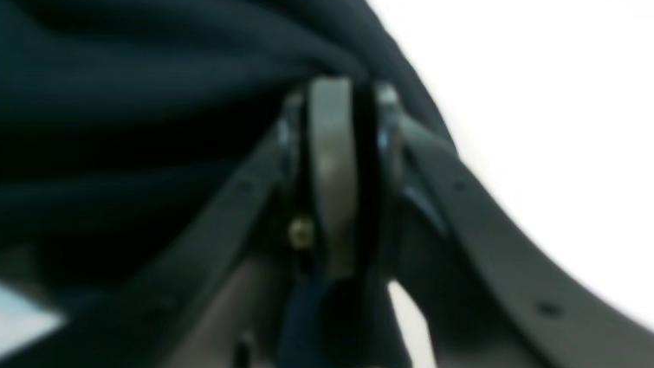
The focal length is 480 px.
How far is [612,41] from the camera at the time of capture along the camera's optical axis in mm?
194

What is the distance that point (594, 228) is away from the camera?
191mm

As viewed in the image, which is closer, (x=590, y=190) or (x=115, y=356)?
(x=115, y=356)

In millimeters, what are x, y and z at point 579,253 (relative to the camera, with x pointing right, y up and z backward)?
(103, -28, -190)

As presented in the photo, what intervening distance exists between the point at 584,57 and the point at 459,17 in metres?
0.06

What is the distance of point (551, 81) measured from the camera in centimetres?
19.2

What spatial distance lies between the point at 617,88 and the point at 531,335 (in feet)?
0.60

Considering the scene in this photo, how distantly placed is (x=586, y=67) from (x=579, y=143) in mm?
33

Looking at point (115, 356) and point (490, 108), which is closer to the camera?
point (115, 356)

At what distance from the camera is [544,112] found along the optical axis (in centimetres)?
19.2

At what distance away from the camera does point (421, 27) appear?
7.55 inches

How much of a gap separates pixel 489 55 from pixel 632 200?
0.09m

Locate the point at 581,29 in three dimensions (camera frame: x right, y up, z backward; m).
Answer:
(0.110, 0.066, -0.194)

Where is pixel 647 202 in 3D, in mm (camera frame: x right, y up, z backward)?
(135, -8, -192)

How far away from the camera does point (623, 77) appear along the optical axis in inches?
7.61

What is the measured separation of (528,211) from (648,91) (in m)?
0.08

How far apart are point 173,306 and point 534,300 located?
0.145 feet

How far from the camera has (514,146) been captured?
191mm

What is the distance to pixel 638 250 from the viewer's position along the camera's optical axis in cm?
19.1

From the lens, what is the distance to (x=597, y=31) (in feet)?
0.64

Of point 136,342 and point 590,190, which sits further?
point 590,190
